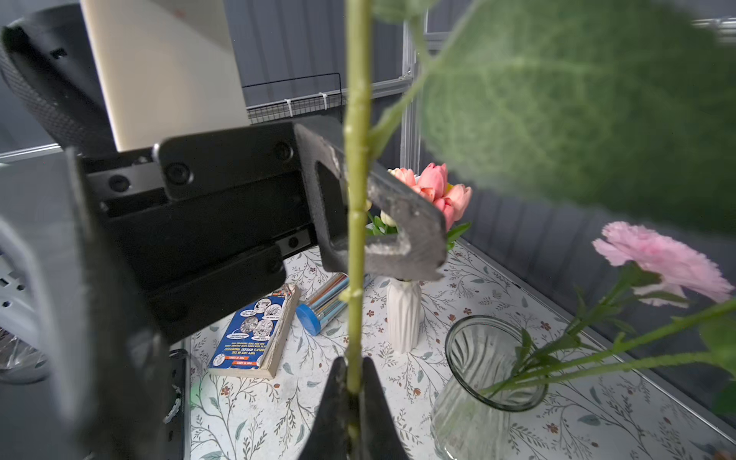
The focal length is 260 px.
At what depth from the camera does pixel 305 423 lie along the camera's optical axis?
0.428m

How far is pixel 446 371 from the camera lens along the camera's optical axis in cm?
47.1

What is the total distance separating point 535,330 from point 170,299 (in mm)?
625

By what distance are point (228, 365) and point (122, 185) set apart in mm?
511

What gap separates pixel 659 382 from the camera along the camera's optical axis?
429mm

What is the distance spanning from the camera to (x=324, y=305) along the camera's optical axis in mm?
553

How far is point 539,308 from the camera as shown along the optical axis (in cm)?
55.3

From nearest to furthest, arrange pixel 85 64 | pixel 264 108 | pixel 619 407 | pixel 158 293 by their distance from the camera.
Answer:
pixel 158 293 < pixel 85 64 < pixel 619 407 < pixel 264 108

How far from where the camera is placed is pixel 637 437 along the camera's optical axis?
37.7cm

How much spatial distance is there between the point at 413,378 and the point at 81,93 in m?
0.525

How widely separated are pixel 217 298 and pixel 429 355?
0.490 metres

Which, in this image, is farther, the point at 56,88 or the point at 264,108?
the point at 264,108

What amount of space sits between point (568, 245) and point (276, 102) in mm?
681

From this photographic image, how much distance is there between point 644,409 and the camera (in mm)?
402

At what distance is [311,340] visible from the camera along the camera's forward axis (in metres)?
0.545

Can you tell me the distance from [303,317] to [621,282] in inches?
19.28

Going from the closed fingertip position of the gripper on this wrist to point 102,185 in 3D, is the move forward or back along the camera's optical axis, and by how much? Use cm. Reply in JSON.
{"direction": "back", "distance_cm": 1.7}

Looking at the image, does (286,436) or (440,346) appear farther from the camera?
(440,346)

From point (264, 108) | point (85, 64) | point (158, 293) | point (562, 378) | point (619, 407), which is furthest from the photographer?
point (264, 108)

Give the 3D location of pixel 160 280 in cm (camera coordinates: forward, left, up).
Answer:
(9.1, 7.0, -1.8)

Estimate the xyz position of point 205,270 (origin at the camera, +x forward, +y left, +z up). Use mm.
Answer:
(98, 57, -16)

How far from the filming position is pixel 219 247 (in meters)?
0.101

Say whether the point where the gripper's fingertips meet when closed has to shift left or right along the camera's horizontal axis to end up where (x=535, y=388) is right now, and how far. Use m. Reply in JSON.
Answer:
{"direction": "right", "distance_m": 0.175}

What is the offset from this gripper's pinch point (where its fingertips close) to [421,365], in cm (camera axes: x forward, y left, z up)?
(39.0, -12.2, -19.4)

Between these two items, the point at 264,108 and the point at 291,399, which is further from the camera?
the point at 264,108

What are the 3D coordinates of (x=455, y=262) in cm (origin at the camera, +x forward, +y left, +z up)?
(68.1, -26.0, -9.2)

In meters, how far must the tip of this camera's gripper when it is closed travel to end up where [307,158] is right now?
0.078
